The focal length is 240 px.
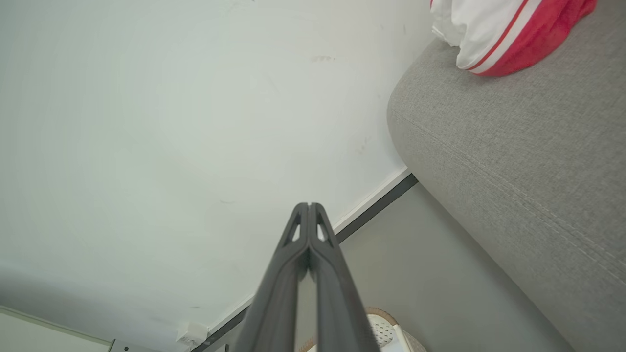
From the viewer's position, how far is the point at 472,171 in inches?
9.17

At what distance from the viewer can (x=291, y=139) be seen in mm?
581

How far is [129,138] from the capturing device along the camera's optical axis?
534 mm

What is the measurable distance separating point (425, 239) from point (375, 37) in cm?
47.5

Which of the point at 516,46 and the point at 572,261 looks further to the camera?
the point at 516,46

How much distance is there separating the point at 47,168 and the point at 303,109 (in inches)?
25.12

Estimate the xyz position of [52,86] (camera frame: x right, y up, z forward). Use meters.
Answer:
(-0.534, 0.225, 0.453)

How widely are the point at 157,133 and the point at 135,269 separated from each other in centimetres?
49.7

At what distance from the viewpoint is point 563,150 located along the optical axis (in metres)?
0.16

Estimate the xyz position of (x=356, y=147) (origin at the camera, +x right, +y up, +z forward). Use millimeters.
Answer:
(115, 124, 614)

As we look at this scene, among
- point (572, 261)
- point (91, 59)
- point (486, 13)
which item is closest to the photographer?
point (572, 261)

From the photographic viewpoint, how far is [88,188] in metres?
0.59

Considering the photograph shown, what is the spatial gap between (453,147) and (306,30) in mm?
380

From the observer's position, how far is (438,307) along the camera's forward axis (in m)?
0.48

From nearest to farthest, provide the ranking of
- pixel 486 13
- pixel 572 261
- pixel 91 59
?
pixel 572 261, pixel 486 13, pixel 91 59

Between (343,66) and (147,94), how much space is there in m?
0.42

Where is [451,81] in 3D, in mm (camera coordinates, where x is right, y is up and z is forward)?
(170, 138, 281)

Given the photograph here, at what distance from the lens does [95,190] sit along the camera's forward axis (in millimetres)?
593

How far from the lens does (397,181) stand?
0.68 m

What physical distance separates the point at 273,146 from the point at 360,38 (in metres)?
0.30

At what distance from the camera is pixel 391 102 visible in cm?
40.6

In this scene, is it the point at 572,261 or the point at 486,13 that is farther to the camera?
the point at 486,13

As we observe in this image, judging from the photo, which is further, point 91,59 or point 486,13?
point 91,59
